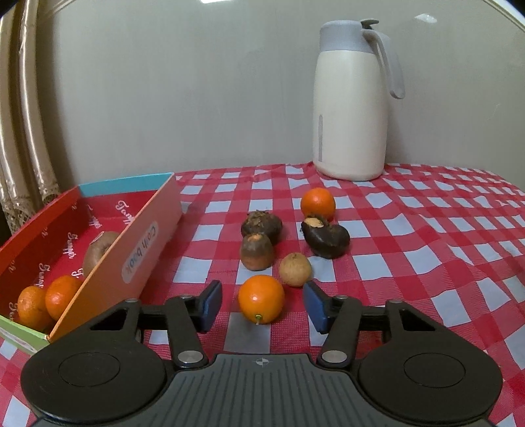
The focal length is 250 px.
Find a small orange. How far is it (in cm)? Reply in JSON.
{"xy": [261, 295], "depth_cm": 15.3}
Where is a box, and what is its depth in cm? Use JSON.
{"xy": [128, 197], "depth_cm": 29.5}
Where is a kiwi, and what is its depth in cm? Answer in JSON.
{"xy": [101, 243], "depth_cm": 16.2}
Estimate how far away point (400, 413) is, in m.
0.035
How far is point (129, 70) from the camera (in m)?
0.395
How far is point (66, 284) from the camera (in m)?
0.141
